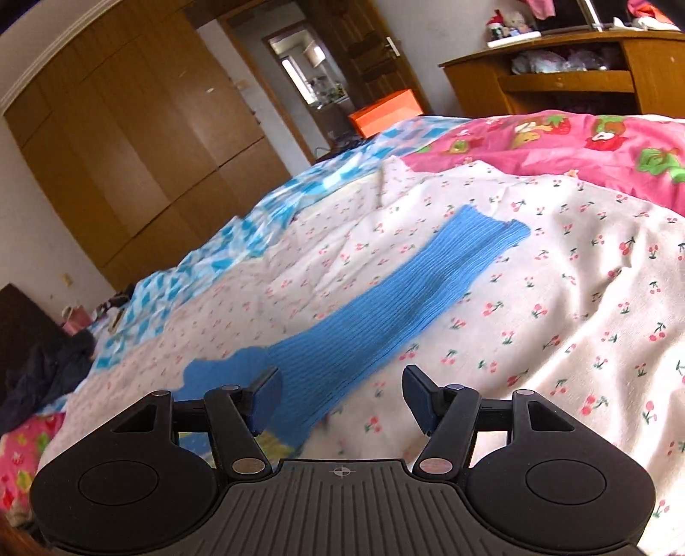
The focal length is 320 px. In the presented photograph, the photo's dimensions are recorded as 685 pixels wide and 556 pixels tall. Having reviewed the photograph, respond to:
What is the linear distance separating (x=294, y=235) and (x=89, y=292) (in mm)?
2099

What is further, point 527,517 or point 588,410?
point 588,410

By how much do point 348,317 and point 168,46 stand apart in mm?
2518

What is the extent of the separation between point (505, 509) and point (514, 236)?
30.0 centimetres

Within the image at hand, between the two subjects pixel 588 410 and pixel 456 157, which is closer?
pixel 588 410

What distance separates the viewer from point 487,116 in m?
1.201

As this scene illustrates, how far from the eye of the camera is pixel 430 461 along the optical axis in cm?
5.8

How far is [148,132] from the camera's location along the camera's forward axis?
175.1 cm

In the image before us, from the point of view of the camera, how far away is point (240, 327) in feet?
1.514

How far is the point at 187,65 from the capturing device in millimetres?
1633

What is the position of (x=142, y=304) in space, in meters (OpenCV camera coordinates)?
(-0.782, 0.036, 1.069)

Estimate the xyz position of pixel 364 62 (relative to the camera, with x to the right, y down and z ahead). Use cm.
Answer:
(18.2, -204.6, 226.0)

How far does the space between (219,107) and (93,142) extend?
3.330 feet

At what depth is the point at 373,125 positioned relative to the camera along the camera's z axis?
1.049m

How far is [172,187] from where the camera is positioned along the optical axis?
1.980 metres

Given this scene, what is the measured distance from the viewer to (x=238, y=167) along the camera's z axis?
6.890 ft

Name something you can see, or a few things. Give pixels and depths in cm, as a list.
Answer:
- pink strawberry bedding (599, 145): 28.6 cm

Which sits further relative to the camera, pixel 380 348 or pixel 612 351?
pixel 380 348
